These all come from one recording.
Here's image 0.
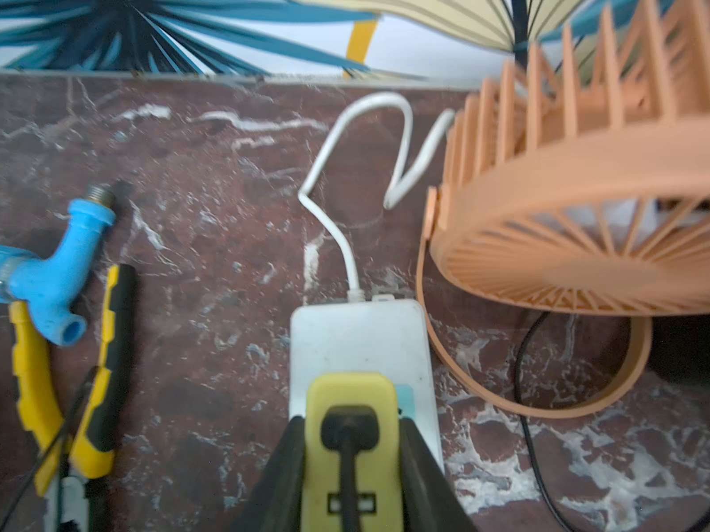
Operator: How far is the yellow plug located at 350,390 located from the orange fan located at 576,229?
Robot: Approx. 8.5 cm.
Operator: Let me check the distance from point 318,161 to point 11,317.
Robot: Approx. 24.0 cm.
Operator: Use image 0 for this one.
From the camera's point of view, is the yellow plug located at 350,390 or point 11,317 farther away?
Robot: Point 11,317.
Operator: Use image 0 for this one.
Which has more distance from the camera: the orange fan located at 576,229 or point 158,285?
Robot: Point 158,285.
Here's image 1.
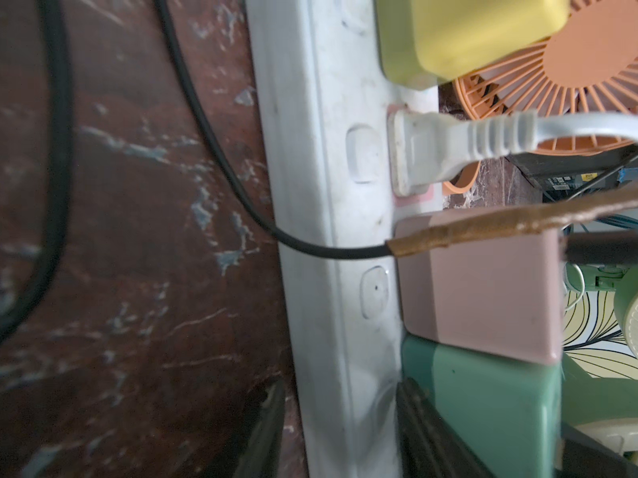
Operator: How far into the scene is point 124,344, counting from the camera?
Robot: Approx. 7.1 cm.
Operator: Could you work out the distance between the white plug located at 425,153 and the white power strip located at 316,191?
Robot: Approx. 4.0 cm.
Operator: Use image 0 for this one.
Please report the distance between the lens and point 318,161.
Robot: Approx. 23.4 cm.
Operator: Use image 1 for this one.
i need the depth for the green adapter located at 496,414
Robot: Approx. 8.0 cm.
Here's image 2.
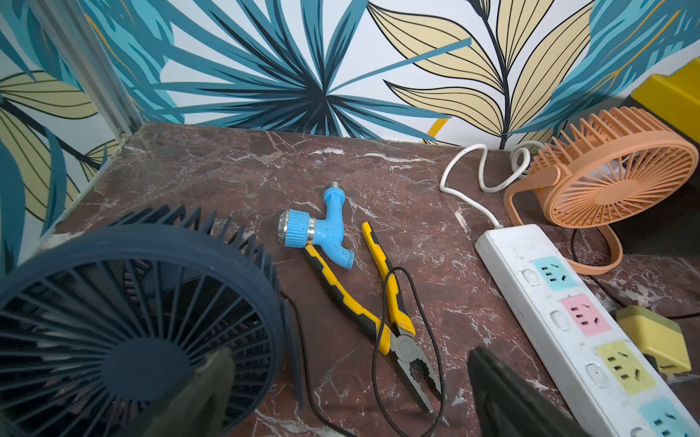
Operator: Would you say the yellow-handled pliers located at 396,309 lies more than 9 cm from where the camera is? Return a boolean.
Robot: True
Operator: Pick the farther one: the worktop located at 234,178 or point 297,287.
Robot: The worktop located at 234,178.
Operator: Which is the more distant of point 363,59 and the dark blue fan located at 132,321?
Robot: Point 363,59.
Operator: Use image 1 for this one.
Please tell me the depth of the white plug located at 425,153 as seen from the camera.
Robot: Approx. 8.8 cm.
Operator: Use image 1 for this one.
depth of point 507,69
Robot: Approx. 14.6 cm.
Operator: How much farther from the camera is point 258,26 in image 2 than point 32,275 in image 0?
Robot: 12.5 cm.
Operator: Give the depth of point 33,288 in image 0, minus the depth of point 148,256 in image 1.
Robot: 12.7 cm.
